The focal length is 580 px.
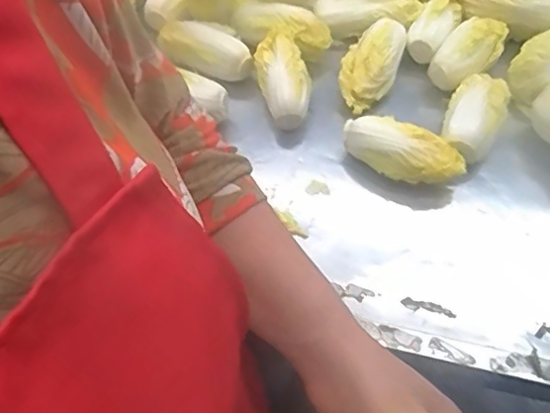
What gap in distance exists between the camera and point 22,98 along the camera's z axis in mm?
187

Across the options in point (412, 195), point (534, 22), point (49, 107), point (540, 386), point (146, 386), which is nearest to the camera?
point (49, 107)

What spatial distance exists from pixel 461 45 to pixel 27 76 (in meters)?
0.522

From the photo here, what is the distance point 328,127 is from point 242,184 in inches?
10.23

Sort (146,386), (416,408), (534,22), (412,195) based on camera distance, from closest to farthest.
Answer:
1. (146,386)
2. (416,408)
3. (412,195)
4. (534,22)

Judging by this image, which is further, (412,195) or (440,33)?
(440,33)

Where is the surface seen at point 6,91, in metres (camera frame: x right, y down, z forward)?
(-0.084, -0.036, 0.184)

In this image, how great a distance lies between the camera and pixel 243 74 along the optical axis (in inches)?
25.87

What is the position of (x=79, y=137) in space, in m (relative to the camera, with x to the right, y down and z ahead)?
(-0.066, -0.024, 0.201)

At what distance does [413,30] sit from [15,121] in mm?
543

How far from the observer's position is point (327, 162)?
0.588 m

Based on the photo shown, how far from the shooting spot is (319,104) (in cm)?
63.0

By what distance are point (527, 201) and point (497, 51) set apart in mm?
186

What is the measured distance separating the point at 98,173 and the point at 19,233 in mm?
33

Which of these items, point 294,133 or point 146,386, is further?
point 294,133

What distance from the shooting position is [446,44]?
0.610 meters

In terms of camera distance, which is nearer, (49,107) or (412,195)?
(49,107)

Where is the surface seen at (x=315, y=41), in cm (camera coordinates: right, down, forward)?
(4.5, -18.3, 63.7)

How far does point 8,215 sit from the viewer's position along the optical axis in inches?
7.35

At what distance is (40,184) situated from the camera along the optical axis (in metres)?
0.194

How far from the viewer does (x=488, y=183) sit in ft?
1.874

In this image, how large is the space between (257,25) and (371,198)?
237 mm

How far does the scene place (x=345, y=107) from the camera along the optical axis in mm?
619
